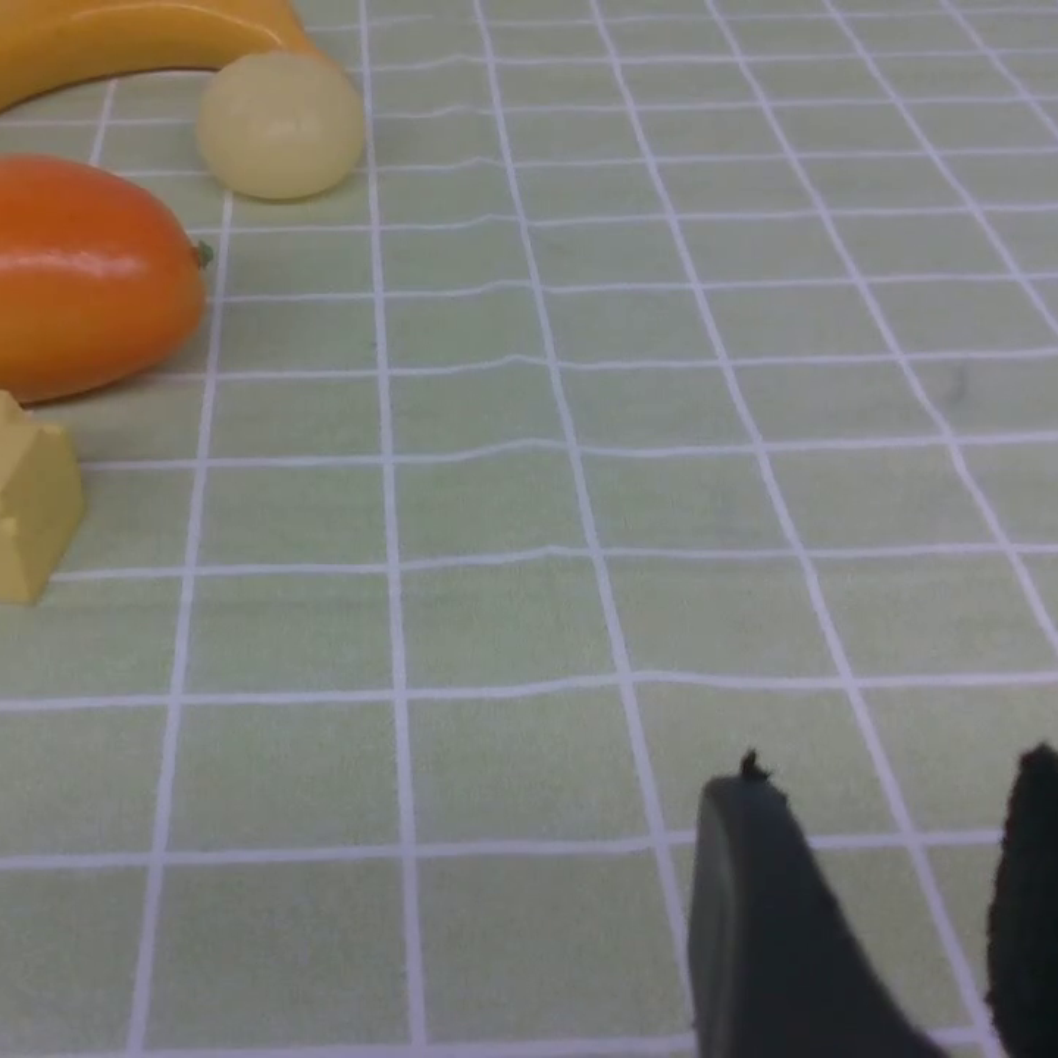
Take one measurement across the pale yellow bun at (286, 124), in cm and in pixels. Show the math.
Actual span ≈ 5.5 cm
Edges: (196, 124), (365, 124)
Span in the image = 365 − 196 = 169 px
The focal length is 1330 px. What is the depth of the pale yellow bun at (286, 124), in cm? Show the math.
Distance = focal length × actual span / span in the image = 1330 × 5.5 / 169 = 43.3 cm
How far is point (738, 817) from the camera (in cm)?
10.1
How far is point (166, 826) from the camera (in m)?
0.263
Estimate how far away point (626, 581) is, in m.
0.310
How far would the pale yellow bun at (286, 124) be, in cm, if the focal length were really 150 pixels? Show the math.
Distance = focal length × actual span / span in the image = 150 × 5.5 / 169 = 4.9 cm
